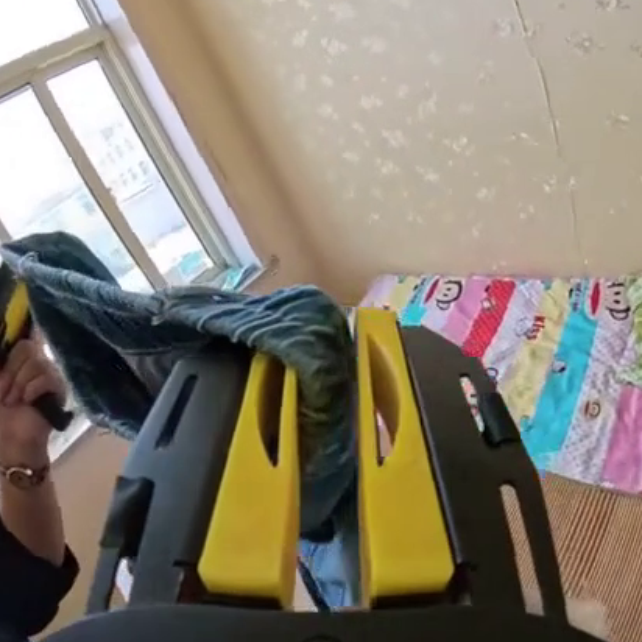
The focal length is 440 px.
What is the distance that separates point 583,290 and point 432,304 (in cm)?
62.0

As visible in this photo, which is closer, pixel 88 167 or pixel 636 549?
pixel 636 549

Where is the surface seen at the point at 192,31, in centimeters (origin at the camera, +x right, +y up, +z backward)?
(-64.3, 143.5, -184.3)

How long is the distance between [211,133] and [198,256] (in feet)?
2.120

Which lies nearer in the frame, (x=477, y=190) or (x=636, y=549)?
(x=636, y=549)

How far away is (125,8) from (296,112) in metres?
0.991

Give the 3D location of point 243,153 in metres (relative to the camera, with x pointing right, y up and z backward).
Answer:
(-0.390, 0.841, -2.087)

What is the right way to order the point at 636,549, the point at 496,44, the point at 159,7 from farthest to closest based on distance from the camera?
the point at 159,7 → the point at 496,44 → the point at 636,549

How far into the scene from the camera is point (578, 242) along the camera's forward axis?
1398mm

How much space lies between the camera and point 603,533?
79.2 centimetres

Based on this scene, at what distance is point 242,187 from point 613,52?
1692 mm

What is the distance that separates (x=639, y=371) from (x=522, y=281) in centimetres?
65.7

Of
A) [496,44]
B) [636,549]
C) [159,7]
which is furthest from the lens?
[159,7]

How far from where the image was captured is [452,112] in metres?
1.415

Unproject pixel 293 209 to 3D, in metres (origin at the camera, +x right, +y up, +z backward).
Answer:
(-0.146, 0.592, -2.279)

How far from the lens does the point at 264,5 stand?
156.7cm

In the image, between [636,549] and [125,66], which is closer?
[636,549]

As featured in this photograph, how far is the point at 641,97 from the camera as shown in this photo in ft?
3.191

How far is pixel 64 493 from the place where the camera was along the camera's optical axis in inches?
62.84

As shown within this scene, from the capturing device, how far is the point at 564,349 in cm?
126.7

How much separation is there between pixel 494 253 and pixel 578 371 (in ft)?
2.147

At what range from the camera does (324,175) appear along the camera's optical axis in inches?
78.39

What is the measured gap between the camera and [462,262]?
181.0 centimetres
